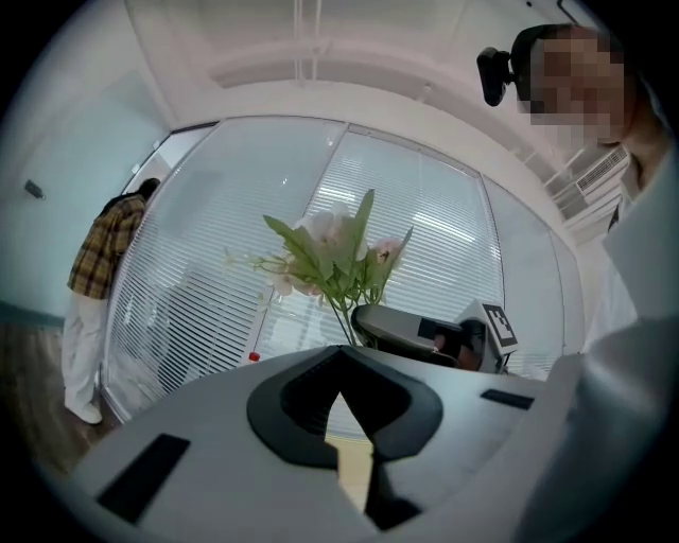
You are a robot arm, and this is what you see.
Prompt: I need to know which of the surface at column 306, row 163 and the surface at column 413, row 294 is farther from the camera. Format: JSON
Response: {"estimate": "surface at column 306, row 163"}

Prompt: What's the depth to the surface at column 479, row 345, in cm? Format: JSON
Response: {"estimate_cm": 11.7}

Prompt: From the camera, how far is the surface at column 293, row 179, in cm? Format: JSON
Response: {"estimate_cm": 70.9}

